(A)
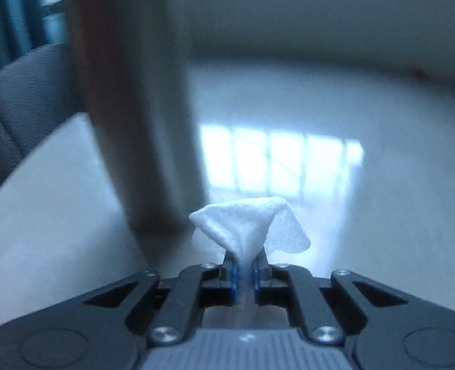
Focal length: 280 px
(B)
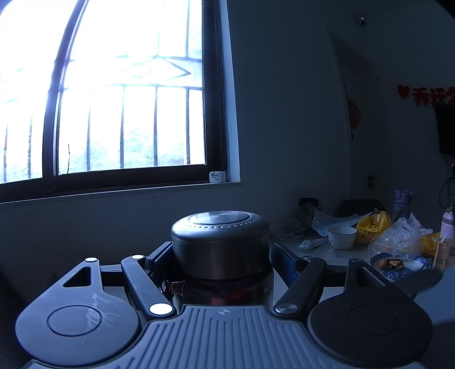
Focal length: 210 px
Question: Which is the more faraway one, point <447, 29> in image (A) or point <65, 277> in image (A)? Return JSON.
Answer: {"value": "point <447, 29> in image (A)"}

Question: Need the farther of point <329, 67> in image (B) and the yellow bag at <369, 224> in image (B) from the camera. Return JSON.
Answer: {"value": "point <329, 67> in image (B)"}

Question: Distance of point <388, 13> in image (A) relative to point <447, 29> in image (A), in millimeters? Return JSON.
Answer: {"value_mm": 175}

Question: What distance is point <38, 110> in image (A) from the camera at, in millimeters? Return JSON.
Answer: {"value_mm": 701}

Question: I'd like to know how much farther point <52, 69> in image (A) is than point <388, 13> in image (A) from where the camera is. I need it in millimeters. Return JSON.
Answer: {"value_mm": 236}

